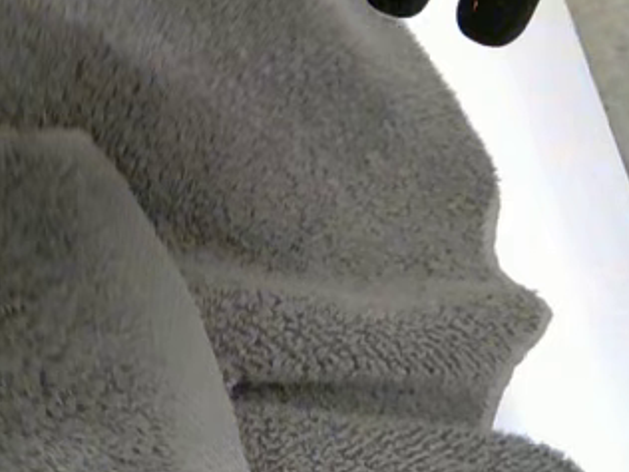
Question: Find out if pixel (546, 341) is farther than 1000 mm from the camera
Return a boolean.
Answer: False

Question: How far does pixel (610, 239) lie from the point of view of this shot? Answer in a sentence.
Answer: Pixel (610, 239) is at a depth of 572 mm.

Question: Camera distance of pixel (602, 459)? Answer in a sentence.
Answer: The distance between the lens and pixel (602, 459) is 442 mm.

